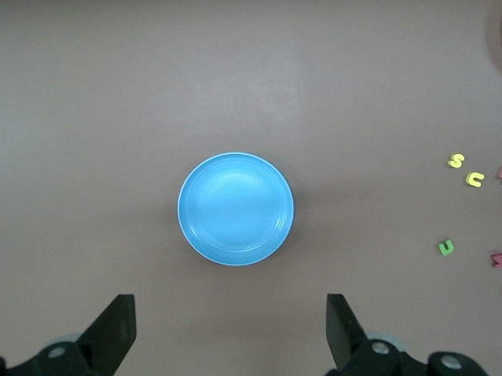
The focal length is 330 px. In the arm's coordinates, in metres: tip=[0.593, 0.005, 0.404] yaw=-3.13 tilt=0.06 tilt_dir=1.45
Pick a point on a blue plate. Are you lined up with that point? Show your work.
Blue plate: at (235, 208)
Going straight down, the gripper lands at: (248, 179)
Error right in the image ≈ -0.024 m
Error up in the image ≈ -0.053 m
Image right, in the arm's axes = (cos(yaw), sin(yaw)) = (cos(-3.13), sin(-3.13)) = (-1.000, -0.012)
Image up, in the arm's axes = (-sin(yaw), cos(yaw)) = (0.012, -1.000)
Move = error right * image right + error up * image up = -0.024 * (-1.000, -0.012) + (-0.053) * (0.012, -1.000) = (0.023, 0.053) m
Goal = tip + move = (0.593, 0.005) + (0.023, 0.053) = (0.616, 0.058) m
Length of the move = sqrt(0.023^2 + 0.053^2) = 0.058 m
Lined up (within 0.02 m)? 0.058 >= 0.02, so no
